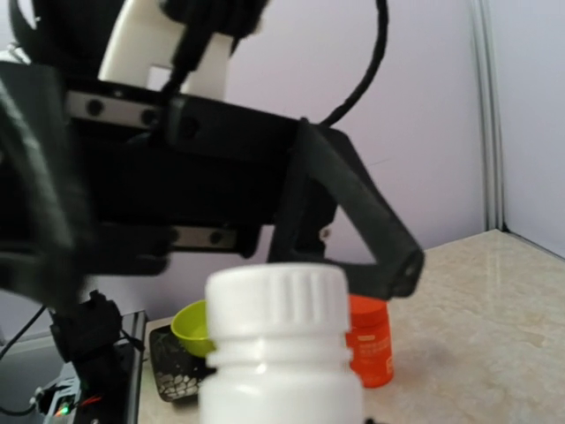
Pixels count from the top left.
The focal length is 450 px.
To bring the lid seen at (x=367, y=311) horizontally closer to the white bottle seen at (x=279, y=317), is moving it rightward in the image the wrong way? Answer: yes
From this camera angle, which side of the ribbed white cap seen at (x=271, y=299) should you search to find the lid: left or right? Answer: right
